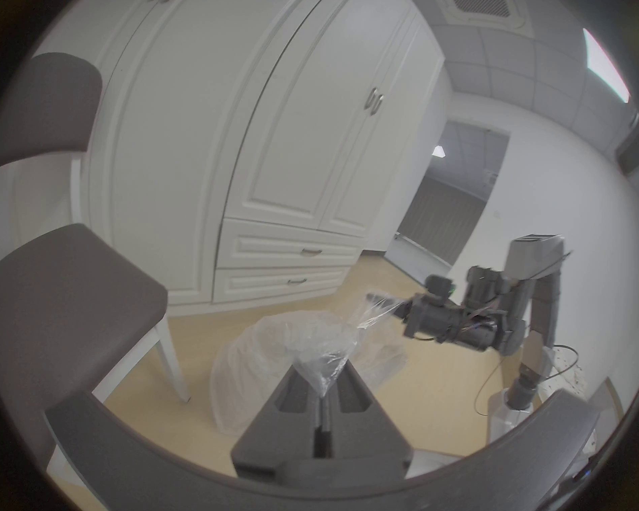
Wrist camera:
<question>By what amount is point (337, 266) deeper than point (209, 214)? (in cm)</question>
<answer>54.8 cm.</answer>
<question>Distance of point (431, 176) from camera < 200 cm?</question>
<answer>No.</answer>
<question>Distance of point (474, 250) from the lens? (in cm)</question>
<answer>165.9 cm.</answer>
